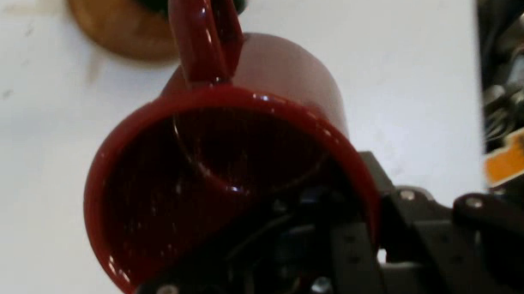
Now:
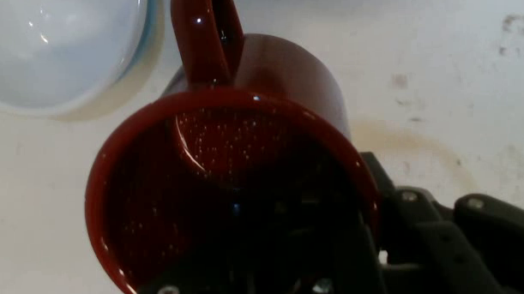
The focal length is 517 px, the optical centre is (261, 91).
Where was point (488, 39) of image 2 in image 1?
hidden
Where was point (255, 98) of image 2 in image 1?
moved
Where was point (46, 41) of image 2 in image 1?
out of view
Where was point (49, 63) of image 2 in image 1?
out of view
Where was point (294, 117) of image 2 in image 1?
moved
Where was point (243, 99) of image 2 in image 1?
moved
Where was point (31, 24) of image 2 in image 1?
out of view
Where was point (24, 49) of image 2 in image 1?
out of view
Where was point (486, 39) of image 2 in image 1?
hidden
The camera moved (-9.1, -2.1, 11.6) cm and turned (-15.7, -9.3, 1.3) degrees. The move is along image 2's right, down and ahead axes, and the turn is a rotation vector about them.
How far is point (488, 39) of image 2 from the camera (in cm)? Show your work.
In image 1: hidden, so can't triangulate
Depth ≈ 31.8 cm
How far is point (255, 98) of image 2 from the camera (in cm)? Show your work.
In image 1: it moved, so can't triangulate
Depth ≈ 13.2 cm
